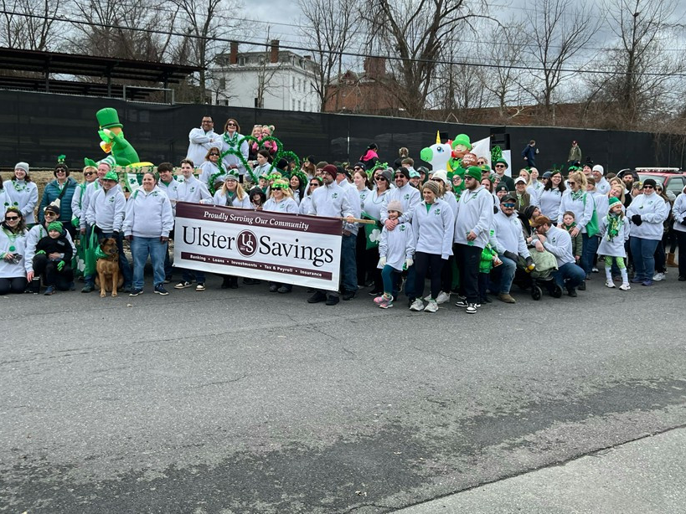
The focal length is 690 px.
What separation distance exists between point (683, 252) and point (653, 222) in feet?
3.17

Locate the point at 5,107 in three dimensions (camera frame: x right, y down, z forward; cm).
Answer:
(-776, -344, 1595)

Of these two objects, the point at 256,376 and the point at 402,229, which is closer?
the point at 256,376

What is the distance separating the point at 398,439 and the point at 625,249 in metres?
9.00

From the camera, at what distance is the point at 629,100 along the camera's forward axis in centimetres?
4172

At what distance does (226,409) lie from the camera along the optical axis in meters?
5.20

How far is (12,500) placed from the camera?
3786 mm

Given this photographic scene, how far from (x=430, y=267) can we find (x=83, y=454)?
5584mm

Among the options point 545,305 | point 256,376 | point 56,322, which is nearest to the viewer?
point 256,376

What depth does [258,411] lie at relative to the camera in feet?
17.0

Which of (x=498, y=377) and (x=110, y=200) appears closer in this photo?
(x=498, y=377)

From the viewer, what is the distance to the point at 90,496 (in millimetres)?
3840

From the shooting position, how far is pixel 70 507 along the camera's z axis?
3712mm

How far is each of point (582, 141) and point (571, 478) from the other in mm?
23886

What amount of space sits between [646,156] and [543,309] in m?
22.1

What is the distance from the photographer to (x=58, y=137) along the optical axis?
54.2ft

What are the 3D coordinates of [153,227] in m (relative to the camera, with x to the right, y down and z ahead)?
(-2.70, -0.42, 9.87)

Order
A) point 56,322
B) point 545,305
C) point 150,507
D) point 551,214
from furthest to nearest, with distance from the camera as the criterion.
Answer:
point 551,214 > point 545,305 > point 56,322 > point 150,507

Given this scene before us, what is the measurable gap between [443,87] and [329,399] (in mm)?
33228

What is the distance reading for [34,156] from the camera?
53.7 feet

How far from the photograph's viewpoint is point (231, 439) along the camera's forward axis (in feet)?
15.3

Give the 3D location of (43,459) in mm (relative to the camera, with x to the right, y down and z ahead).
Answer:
(-1855, 1255, 4302)
